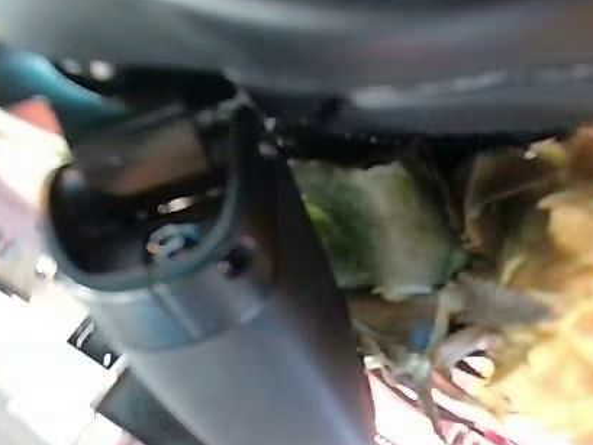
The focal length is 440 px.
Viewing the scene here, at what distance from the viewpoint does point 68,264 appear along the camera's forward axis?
59 mm

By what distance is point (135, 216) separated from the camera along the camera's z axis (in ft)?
0.214

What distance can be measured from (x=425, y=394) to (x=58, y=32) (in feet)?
0.286

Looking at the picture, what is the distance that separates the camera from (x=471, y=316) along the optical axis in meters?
0.084

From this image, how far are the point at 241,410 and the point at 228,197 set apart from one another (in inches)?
1.41

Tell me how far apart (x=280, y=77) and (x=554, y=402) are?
78 mm

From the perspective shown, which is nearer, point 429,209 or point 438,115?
point 438,115

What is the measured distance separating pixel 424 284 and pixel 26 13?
0.243ft

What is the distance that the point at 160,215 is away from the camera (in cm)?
6.5

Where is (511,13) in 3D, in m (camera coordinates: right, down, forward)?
(0.022, -0.021, 0.046)

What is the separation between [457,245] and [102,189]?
62 millimetres

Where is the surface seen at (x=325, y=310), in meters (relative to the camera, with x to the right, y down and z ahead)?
(0.005, 0.015, 0.071)

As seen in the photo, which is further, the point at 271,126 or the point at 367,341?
the point at 367,341

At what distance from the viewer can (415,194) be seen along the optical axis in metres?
0.083

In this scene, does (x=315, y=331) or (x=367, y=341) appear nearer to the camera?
(x=315, y=331)

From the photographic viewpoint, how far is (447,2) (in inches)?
1.82

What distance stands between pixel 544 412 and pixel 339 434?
0.042 metres

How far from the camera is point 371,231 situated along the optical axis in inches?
3.49

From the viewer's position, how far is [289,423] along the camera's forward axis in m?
0.072

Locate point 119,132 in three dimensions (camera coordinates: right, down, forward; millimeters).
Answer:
(-23, -11, 63)

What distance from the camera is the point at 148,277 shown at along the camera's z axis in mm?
57
